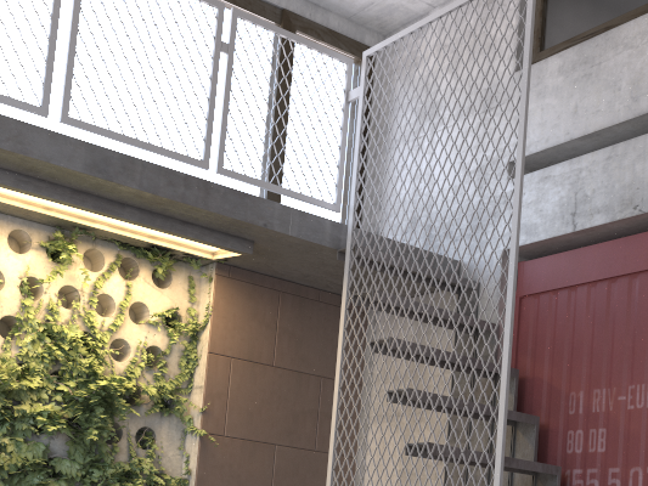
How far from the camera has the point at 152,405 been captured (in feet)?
21.4

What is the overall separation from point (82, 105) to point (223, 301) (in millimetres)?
1430

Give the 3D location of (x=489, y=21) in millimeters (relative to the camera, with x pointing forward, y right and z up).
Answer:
(7297, 1063, 1391)

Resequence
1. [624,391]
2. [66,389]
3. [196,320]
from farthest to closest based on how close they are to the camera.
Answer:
[196,320], [66,389], [624,391]

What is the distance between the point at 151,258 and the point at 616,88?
2.86 meters

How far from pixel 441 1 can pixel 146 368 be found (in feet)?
10.7

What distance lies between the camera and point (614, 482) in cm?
559

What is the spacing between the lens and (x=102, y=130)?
18.3ft

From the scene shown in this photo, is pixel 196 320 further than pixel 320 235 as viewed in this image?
Yes

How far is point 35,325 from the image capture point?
616 cm

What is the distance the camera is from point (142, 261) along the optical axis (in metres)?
6.69

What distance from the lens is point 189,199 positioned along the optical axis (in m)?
5.80

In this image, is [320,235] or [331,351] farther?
[331,351]

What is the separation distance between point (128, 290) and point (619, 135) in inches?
119

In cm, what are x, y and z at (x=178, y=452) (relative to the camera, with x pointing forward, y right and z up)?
(655, -91, -129)

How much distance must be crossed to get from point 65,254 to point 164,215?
0.66m

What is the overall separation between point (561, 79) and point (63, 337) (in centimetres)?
329

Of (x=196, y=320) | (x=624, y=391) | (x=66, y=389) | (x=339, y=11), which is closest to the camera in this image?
(x=624, y=391)

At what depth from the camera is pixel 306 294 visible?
715 centimetres

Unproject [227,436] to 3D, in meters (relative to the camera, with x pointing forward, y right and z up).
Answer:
(6.58, -0.60, -1.20)

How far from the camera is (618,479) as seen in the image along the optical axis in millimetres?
5583

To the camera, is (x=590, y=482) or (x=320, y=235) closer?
(x=590, y=482)

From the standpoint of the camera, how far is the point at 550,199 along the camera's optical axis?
6408 mm
